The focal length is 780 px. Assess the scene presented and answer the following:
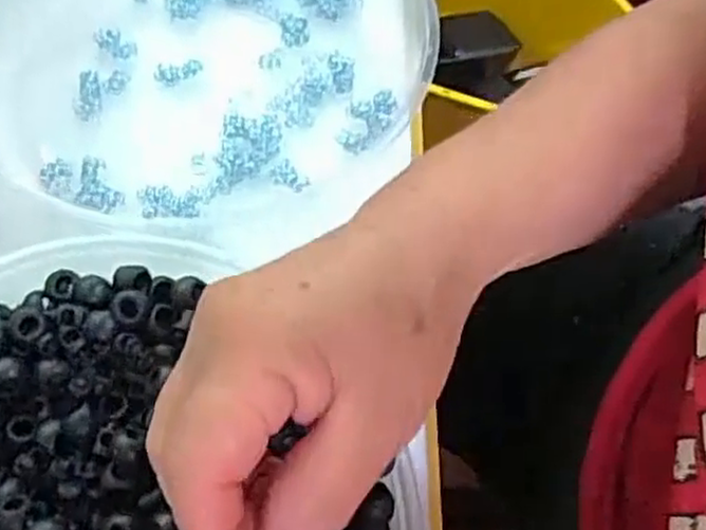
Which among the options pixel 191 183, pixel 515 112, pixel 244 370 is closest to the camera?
pixel 244 370

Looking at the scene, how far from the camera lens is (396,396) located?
215 millimetres

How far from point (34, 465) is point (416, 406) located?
15.6 cm

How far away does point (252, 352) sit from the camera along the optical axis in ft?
0.635

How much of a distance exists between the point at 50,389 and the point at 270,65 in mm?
214

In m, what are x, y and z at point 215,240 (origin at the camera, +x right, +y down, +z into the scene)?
(-0.066, -0.012, 0.366)

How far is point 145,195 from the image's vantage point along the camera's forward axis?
0.371 meters

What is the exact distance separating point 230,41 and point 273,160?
0.090m

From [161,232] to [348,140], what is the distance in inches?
4.13

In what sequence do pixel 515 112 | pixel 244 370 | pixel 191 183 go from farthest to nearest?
pixel 191 183 > pixel 515 112 > pixel 244 370

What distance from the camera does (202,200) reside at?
14.74 inches

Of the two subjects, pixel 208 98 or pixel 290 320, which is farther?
pixel 208 98

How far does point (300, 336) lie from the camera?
0.642ft

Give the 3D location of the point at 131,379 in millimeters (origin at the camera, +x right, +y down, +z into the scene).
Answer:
(-87, 45, 298)

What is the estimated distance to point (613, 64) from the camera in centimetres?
30.9

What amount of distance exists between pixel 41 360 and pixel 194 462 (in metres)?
0.134

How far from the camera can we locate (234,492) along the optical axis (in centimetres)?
19.6

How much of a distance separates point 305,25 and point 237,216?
13.4 cm

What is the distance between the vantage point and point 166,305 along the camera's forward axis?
30.9 centimetres

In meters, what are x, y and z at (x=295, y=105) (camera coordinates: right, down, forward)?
(-0.031, -0.083, 0.407)

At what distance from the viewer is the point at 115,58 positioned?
0.422m

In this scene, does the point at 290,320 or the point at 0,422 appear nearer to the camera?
the point at 290,320

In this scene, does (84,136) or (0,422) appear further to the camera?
(84,136)
